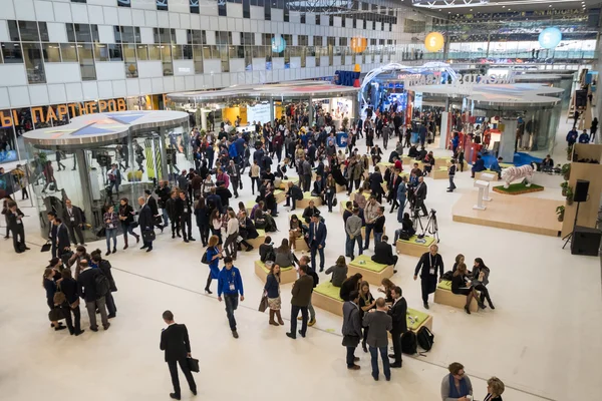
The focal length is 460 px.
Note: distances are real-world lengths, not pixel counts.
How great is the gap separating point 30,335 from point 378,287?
21.2 ft

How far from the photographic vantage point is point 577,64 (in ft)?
171

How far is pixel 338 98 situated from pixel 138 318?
22572mm

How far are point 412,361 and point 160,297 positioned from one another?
500cm

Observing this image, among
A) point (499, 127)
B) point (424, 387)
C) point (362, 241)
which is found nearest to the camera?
point (424, 387)

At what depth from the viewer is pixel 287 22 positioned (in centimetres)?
3988

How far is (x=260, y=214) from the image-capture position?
39.5ft

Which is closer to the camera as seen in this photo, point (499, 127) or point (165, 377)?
point (165, 377)

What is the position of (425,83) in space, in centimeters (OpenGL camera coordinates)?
(763, 714, -2789)

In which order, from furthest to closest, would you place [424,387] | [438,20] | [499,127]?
[438,20] > [499,127] > [424,387]

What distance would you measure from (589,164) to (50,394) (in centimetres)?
1231

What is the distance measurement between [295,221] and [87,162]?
5827mm

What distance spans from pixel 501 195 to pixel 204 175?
9885 mm

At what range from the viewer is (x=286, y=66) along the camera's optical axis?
40.1 m

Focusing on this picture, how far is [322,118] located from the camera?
2598 centimetres

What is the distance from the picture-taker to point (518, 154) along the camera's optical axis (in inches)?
837

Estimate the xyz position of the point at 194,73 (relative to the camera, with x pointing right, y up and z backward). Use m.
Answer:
(-7.19, 8.54, -30.72)

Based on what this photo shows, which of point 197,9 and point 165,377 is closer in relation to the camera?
point 165,377

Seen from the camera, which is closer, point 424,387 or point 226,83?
point 424,387

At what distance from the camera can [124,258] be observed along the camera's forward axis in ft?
36.2

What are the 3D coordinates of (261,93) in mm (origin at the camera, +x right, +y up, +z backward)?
(-2249, 6064, -25906)

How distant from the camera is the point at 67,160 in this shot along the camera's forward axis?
38.6 feet

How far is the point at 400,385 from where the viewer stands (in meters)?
6.49
